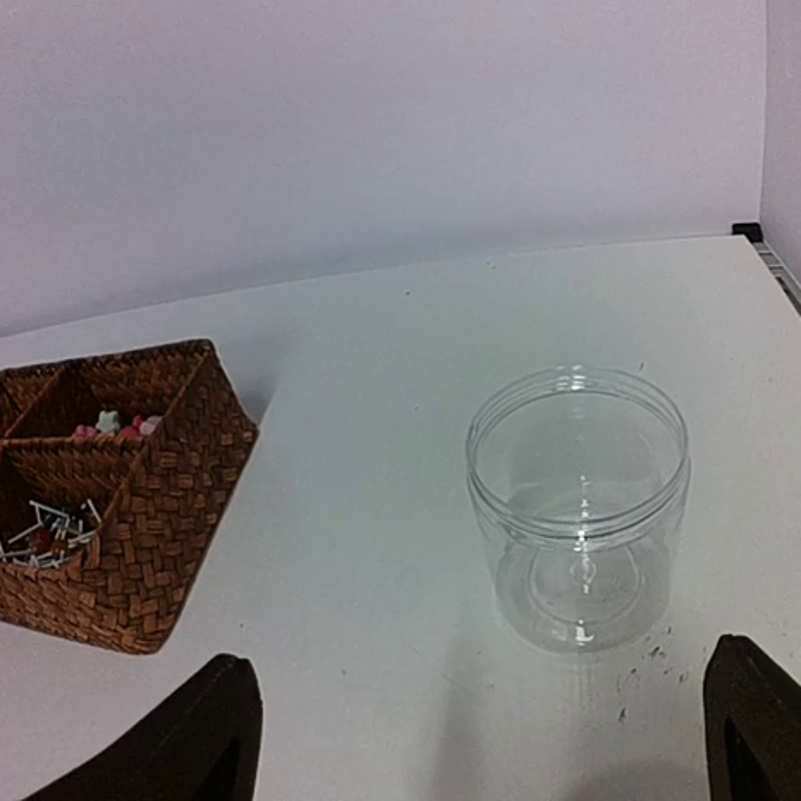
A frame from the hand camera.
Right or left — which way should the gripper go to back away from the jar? Left.
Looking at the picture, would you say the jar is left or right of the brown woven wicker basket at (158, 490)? Right.
